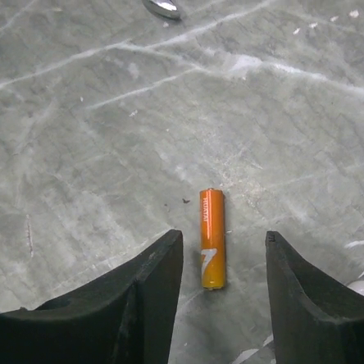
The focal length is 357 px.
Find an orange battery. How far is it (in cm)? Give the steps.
Location: (212, 238)
Endpoints: (211, 188), (213, 289)
Size in the image = sqrt((213 - 211)^2 + (289 - 188)^2) = 101 px
True size ≈ 4.4 cm
Distance = focal length * true size / size in the image = 357 * 4.4 / 101 = 15.6 cm
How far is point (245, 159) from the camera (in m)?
0.168
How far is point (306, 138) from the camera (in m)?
0.167
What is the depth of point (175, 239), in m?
0.131
